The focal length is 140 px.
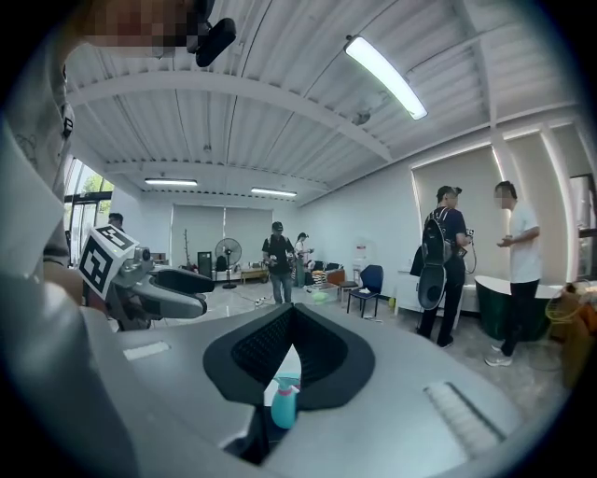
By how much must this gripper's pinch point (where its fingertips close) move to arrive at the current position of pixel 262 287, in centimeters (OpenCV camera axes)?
(-95.2, 134.4, 356.3)

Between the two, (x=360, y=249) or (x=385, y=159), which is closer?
(x=385, y=159)

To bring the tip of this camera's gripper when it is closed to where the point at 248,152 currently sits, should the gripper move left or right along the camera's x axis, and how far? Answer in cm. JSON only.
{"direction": "left", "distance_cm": 87.2}

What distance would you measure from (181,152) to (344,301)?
414.9 centimetres

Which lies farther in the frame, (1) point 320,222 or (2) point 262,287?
(1) point 320,222

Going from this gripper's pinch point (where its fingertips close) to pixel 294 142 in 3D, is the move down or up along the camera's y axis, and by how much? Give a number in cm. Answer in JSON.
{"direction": "up", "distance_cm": 158.6}

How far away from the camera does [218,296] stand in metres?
2.92

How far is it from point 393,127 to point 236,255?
4951 millimetres

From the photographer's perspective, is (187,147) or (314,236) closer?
(187,147)

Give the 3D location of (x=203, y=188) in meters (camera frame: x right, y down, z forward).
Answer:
(-2.685, -1.375, 3.489)

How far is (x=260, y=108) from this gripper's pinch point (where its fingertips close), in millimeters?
2084

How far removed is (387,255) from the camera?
2.46 meters

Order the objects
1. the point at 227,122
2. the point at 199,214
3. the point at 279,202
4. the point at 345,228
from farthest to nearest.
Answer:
1. the point at 279,202
2. the point at 199,214
3. the point at 345,228
4. the point at 227,122

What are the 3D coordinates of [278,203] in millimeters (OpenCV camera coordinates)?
(-681, -1141, 4902)

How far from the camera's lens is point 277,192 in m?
3.39

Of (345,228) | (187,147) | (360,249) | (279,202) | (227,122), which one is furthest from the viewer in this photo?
(279,202)

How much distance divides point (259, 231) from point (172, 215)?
2.94 meters

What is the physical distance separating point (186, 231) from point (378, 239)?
4.89 metres

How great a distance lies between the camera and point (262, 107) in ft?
4.39

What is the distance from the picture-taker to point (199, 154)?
2.04 metres

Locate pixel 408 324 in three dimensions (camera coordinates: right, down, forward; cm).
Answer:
(153.8, 123.1, 146.9)

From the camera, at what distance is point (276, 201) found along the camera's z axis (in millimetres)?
4884

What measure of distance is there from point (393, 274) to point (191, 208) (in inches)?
221.98

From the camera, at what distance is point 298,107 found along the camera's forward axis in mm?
1219

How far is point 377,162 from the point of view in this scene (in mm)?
2385

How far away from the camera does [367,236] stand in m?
2.85

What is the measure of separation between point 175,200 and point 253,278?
3515mm
